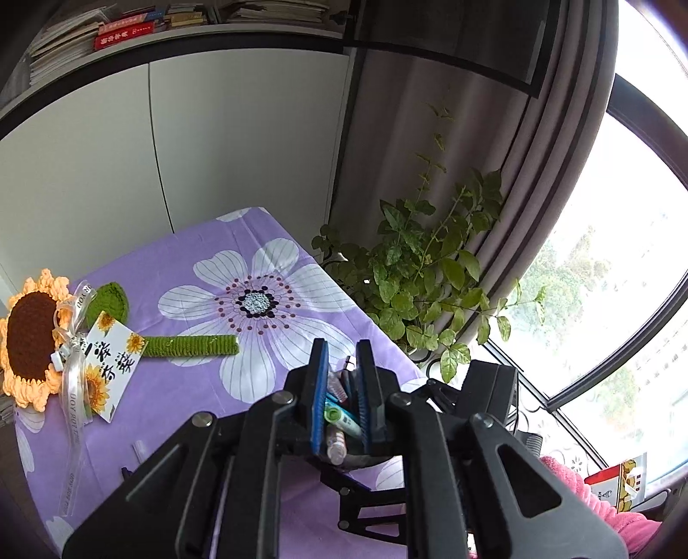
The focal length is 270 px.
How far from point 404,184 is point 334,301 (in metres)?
0.52

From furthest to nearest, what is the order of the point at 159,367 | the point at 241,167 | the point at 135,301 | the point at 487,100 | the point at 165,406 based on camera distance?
the point at 241,167, the point at 487,100, the point at 135,301, the point at 159,367, the point at 165,406

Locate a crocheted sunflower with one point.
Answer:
(30, 340)

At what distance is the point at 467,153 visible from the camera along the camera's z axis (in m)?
0.54

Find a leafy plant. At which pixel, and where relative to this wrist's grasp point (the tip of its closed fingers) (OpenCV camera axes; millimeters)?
(422, 284), offset (183, -27, 481)

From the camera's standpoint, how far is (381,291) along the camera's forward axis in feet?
1.63

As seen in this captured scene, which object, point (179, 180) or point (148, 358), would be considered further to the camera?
point (179, 180)

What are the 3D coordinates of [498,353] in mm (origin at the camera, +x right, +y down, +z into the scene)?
(665, 315, 978)

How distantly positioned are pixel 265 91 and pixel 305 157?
0.25 m

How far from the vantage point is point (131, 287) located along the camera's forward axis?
295 mm

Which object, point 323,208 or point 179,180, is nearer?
point 179,180

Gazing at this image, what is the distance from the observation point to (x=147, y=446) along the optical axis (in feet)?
0.56

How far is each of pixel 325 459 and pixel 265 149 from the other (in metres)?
0.68

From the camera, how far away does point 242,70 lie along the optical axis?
41.2cm

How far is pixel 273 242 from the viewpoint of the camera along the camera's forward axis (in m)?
0.41

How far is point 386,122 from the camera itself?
0.66 meters

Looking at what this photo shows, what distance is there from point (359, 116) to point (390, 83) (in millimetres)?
160

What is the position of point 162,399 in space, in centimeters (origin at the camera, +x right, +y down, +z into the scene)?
(-19.6, 12.7, 21.2)

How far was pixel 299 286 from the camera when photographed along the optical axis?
0.36 m
